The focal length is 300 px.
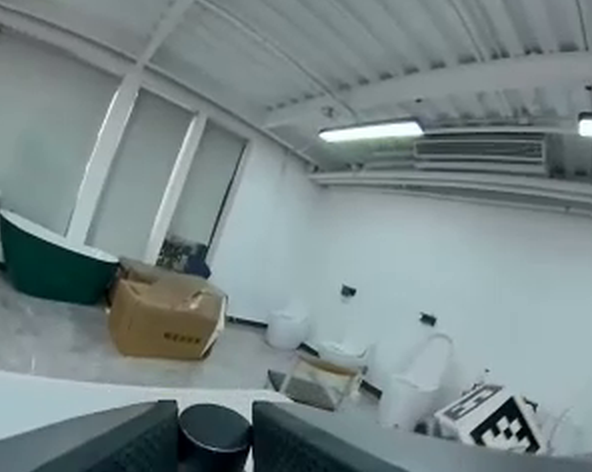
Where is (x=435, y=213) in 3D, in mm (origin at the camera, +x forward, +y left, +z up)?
(3840, -1738, 290)

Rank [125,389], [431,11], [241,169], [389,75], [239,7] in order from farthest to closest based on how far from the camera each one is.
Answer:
[241,169] → [389,75] → [239,7] → [431,11] → [125,389]

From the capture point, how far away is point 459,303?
10.798 ft

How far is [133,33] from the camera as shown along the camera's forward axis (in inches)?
103.13

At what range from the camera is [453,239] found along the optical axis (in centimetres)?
358.6

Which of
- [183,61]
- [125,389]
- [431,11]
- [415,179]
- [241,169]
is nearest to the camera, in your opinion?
[125,389]

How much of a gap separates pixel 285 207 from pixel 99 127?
2.869m

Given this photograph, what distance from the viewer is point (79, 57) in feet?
8.468

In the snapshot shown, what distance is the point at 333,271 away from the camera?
14.949ft

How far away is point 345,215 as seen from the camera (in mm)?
4760

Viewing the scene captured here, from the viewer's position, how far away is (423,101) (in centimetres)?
280.7

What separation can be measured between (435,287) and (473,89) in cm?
218.7

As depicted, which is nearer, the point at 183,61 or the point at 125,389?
the point at 125,389

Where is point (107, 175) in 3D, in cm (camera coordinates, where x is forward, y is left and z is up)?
(300.8, 212.7, 74.5)

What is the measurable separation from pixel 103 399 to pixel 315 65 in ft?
10.019

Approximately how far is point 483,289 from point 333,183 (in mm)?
2562

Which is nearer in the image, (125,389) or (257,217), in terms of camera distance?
(125,389)

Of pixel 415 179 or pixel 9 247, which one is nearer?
pixel 9 247

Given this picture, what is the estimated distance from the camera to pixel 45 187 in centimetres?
257.2

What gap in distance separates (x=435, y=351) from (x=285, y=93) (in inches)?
126.55

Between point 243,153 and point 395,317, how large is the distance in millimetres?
2969

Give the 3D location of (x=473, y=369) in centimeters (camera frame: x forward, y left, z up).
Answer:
(292.0, -186.9, -130.4)

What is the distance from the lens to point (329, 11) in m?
2.059
